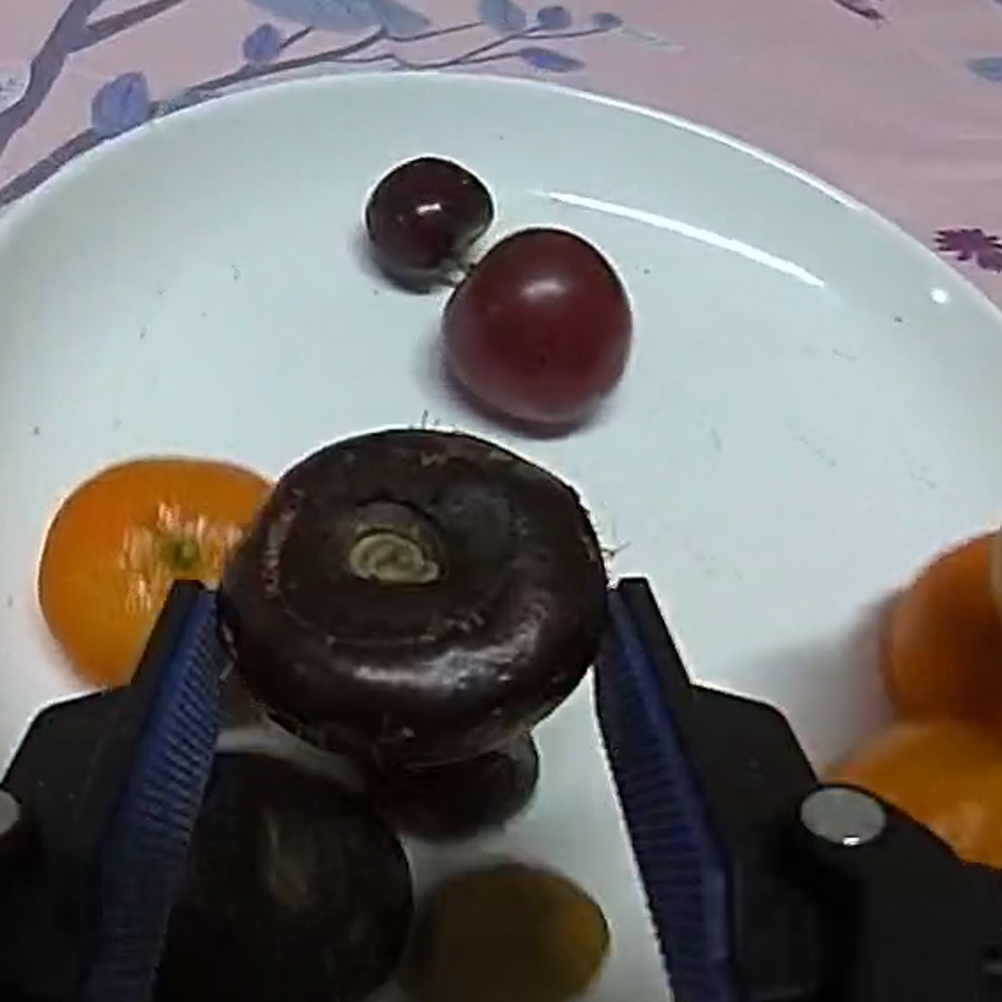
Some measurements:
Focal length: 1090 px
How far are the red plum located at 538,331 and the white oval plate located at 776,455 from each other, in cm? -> About 6.8 cm
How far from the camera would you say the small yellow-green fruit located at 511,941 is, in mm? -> About 129 mm
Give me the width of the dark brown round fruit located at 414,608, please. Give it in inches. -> About 1.5 in
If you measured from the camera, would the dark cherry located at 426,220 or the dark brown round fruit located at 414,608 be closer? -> The dark brown round fruit
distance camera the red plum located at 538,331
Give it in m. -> About 0.211 m
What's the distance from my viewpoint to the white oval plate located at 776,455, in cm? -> About 23.5 cm
